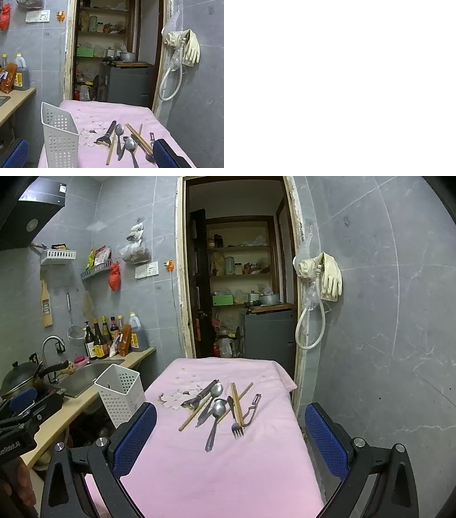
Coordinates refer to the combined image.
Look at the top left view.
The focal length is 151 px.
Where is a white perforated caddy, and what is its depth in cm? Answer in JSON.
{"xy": [60, 144], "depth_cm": 29.4}
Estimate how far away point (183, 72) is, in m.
0.91
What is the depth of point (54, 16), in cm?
87.1
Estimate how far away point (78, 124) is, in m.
0.59
